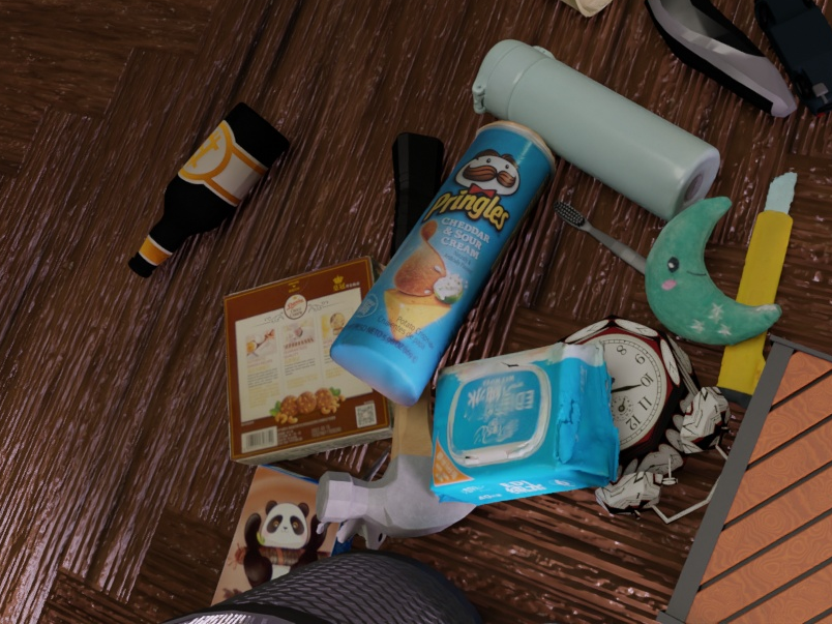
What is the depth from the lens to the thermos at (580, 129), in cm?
74.7
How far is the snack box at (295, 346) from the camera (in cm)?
78.4
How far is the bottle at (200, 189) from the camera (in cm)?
86.9
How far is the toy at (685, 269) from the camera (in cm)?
67.7
